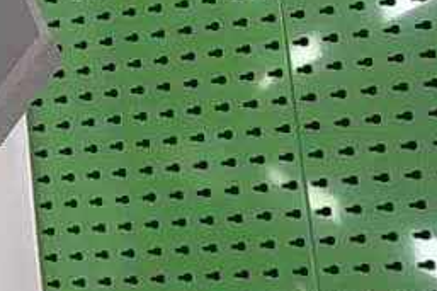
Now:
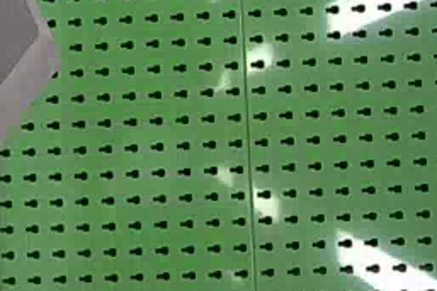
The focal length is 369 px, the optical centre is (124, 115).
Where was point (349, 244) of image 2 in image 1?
[427, 235]
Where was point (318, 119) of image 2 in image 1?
[377, 96]
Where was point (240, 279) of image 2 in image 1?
[300, 278]
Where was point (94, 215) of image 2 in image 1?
[136, 213]
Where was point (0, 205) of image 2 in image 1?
[41, 206]
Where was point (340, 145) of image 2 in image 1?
[406, 123]
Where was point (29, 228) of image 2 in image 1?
[71, 229]
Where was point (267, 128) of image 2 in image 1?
[318, 110]
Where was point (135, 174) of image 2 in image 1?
[176, 168]
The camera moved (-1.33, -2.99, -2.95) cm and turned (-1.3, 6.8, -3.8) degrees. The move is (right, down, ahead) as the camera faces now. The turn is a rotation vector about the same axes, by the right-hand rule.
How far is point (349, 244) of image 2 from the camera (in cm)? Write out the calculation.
Same point in image 1: (427, 235)
Lens distortion: too large to triangulate
Depth by eye ≈ 74.2 cm
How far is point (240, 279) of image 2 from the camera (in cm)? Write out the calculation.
Same point in image 1: (300, 278)
Lens distortion: small
With the camera's turn undone = (300, 278) rotated by (1.3, -6.8, 3.8) degrees = (237, 270)
Parallax in y = 270 − 279 = -9 px, too small to triangulate
Depth by eye ≈ 72.6 cm
